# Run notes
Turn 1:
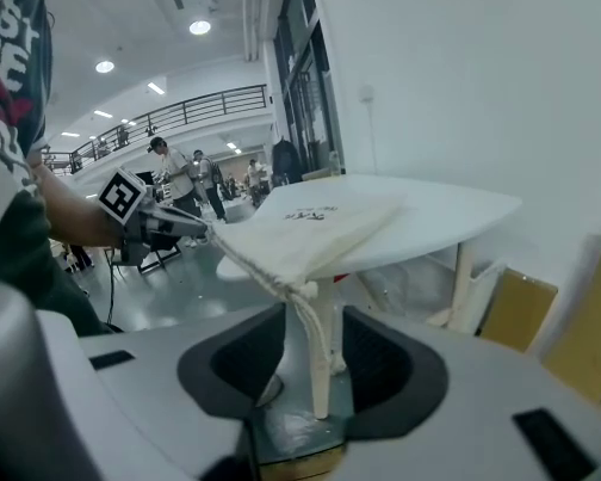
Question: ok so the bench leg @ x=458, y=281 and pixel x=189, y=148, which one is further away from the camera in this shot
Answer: pixel x=189, y=148

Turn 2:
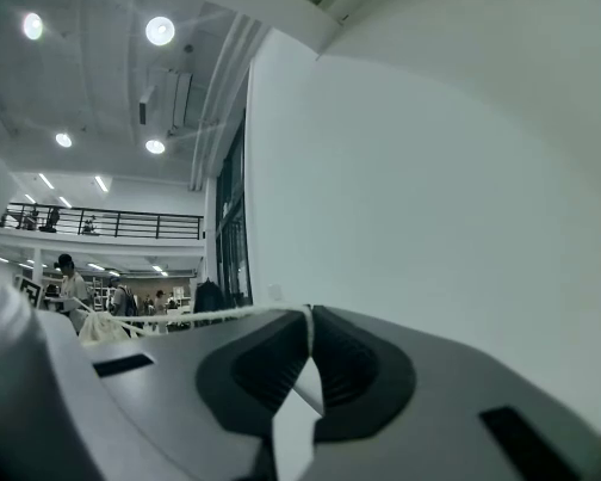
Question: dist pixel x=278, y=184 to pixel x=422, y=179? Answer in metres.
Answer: 0.83 metres

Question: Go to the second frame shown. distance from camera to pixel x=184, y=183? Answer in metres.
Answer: 5.87 metres

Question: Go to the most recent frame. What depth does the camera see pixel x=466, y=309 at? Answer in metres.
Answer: 0.30 metres

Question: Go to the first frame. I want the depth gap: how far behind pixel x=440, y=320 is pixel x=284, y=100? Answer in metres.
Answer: 3.67 metres

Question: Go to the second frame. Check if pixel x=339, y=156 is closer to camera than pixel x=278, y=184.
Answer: yes

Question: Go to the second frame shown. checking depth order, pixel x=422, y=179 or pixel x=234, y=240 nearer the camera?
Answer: pixel x=422, y=179

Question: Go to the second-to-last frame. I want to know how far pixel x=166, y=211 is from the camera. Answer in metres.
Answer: 0.30 metres

